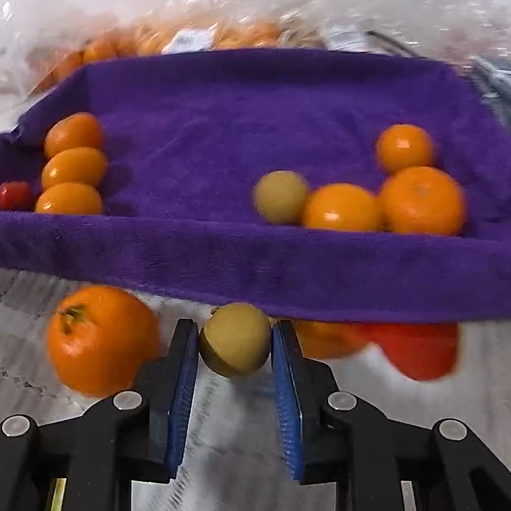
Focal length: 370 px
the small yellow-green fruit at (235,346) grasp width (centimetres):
2.2
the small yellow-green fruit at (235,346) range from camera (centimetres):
10.9
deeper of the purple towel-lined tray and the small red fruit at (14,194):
small red fruit
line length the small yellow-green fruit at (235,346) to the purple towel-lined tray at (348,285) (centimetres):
5.0
